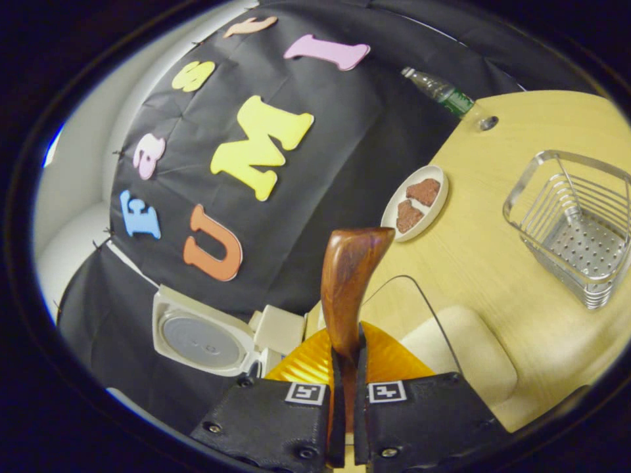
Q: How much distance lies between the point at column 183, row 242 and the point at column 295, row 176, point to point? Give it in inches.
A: 21.9in
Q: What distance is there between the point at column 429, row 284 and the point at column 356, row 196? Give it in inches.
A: 17.9in
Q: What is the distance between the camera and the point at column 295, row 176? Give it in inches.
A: 27.0in
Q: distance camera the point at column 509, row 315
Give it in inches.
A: 4.9in
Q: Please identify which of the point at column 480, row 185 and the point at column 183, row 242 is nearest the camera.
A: The point at column 480, row 185
